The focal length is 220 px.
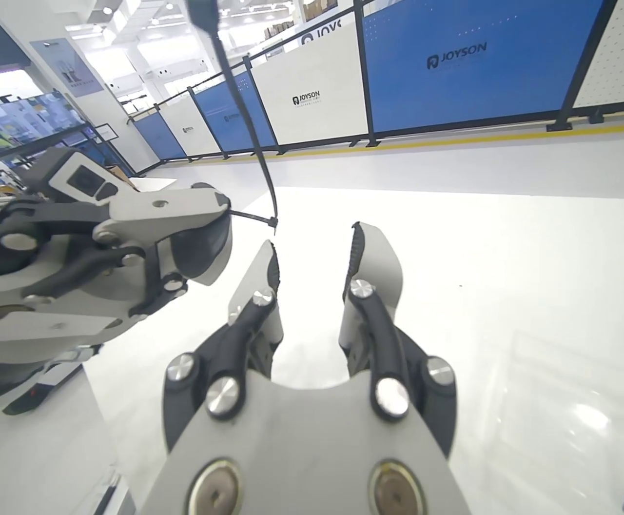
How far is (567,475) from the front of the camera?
6.11 inches

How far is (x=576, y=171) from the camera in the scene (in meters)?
1.062

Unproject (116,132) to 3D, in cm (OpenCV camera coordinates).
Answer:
(-348.7, -180.3, 358.5)

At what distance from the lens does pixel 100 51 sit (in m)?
3.515

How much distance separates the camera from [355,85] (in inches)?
70.34

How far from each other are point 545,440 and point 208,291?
45.5 centimetres

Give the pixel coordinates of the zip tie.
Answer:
(246, 117)

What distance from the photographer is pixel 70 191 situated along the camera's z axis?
0.491ft

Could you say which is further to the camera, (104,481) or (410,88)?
(410,88)

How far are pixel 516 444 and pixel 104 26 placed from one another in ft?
20.730

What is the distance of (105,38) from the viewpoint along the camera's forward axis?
11.733 ft

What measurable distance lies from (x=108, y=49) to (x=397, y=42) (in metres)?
5.015

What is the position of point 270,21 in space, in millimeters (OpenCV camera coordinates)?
(-1020, -3935, 3881)

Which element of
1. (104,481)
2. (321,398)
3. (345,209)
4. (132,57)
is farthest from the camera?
(132,57)

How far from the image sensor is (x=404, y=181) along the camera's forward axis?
142.0 centimetres

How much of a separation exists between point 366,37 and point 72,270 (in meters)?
2.083

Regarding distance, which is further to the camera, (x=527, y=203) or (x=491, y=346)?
(x=527, y=203)

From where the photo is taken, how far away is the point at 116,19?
11.716ft
